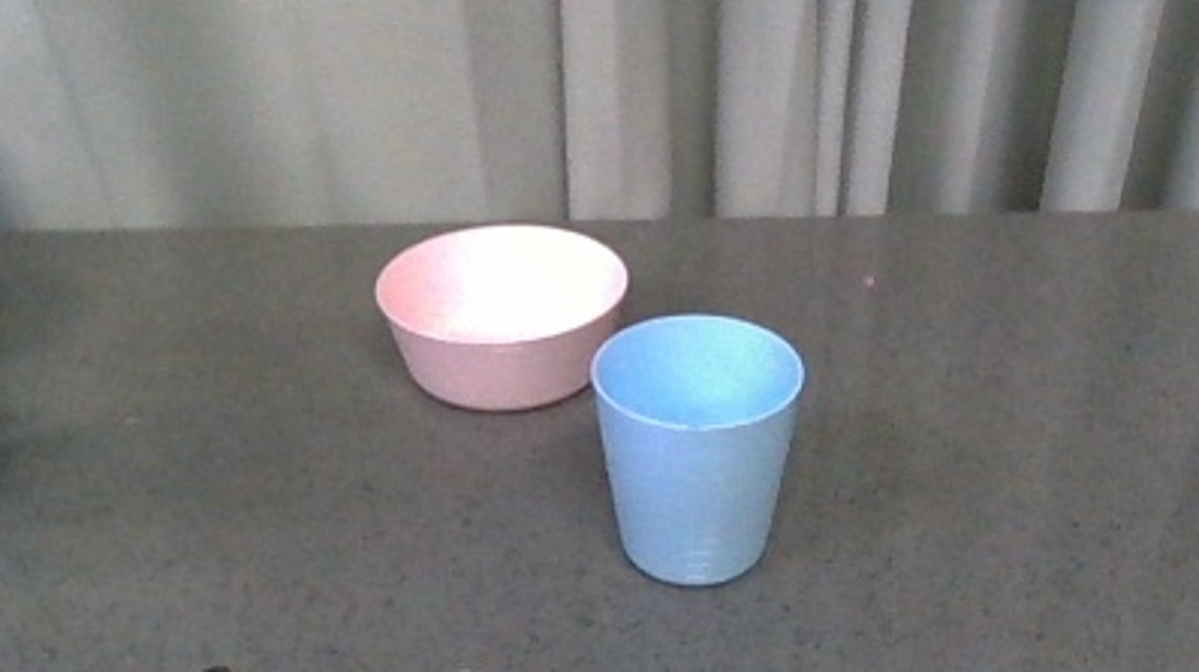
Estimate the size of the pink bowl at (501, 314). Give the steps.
Actual size ~ 11.2 cm
Edges: (387, 317), (616, 317)
Apparent size = 616 - 387 = 229 px
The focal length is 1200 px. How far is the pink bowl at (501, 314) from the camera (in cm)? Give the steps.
Distance from the camera = focal length * actual size / apparent size = 1200 * 11.2 / 229 = 58.7 cm
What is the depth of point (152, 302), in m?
0.647
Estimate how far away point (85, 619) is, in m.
0.441
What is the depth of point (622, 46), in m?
0.664
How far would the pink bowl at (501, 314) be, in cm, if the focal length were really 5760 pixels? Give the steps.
Distance from the camera = focal length * actual size / apparent size = 5760 * 11.2 / 229 = 281.7 cm
